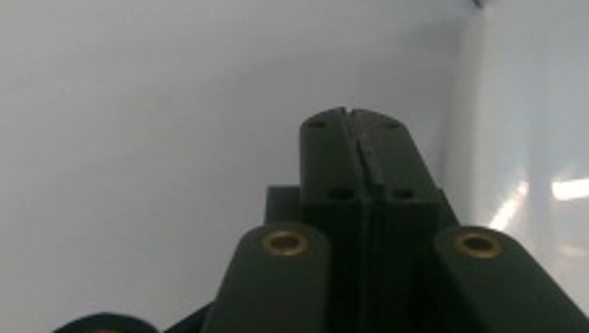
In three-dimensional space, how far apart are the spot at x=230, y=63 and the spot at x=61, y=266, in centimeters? 7.8 centimeters
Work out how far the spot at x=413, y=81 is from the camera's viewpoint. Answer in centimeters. 18.0 centimeters, roughly.
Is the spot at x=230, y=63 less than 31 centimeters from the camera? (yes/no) yes
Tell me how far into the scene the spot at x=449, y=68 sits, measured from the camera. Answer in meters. Around 0.186 meters.
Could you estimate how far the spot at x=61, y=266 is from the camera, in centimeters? It's roughly 14.5 centimeters from the lens.
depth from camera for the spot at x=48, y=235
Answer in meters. Estimated at 0.148 meters.
